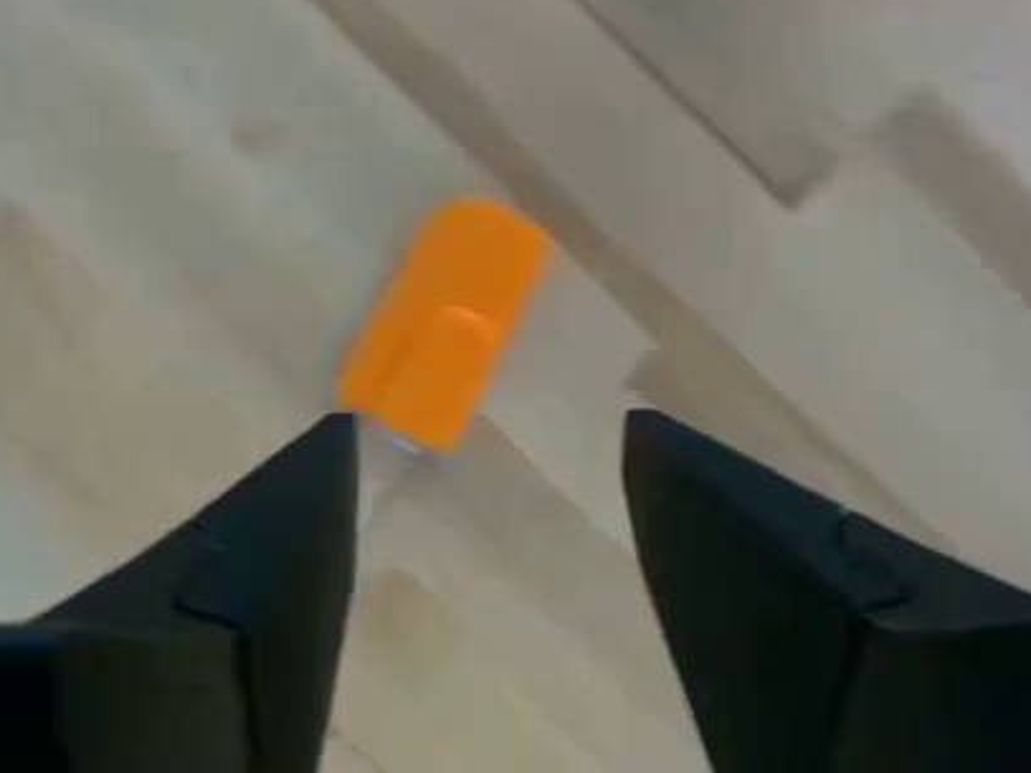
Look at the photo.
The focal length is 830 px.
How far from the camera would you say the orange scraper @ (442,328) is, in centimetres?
20.1 cm
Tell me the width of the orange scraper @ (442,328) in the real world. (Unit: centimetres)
3.2 cm
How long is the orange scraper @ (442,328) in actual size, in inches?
2.4 in
